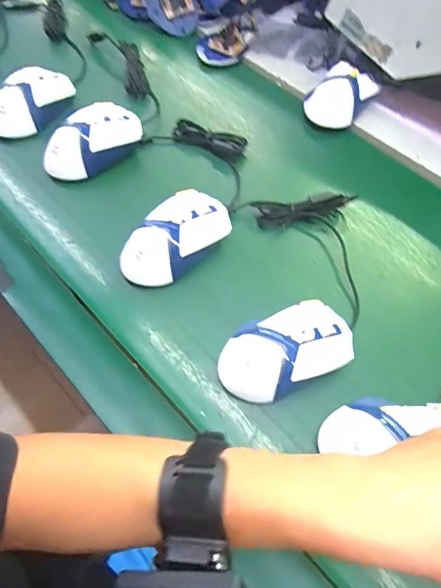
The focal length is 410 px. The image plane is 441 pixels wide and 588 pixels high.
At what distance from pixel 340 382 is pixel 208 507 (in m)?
0.196

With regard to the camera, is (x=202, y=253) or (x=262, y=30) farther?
(x=262, y=30)

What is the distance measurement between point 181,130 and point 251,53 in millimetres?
224

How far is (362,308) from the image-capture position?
40.9 cm

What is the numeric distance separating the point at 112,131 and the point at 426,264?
0.392 meters

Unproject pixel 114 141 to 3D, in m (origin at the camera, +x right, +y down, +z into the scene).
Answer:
(-0.128, -0.183, 0.494)

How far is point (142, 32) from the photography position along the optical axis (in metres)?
0.694

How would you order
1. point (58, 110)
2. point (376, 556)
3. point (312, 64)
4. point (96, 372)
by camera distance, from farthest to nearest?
point (312, 64) → point (58, 110) → point (96, 372) → point (376, 556)

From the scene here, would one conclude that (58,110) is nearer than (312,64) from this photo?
Yes

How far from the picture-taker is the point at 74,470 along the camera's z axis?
23.9 cm

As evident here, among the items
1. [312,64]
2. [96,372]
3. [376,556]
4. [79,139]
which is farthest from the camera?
[312,64]

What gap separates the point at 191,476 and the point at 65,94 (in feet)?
1.788

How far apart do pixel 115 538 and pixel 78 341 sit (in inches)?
8.43

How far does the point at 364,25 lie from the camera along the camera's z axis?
20.98 inches

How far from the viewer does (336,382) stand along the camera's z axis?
369mm

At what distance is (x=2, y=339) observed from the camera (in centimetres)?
153.2

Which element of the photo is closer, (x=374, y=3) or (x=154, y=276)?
(x=154, y=276)

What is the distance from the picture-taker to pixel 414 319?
15.99 inches

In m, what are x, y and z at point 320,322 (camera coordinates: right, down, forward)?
(0.089, 0.026, 0.368)

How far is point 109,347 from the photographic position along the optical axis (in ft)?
1.329

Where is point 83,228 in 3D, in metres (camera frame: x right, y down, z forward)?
(-0.167, -0.079, 0.498)

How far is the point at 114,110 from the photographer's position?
511 mm

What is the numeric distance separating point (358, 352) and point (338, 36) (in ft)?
1.822
